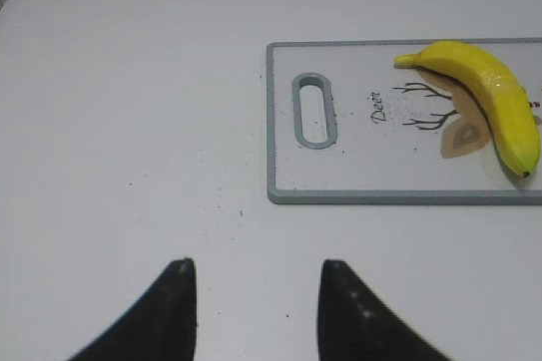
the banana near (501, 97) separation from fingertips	41.5 centimetres
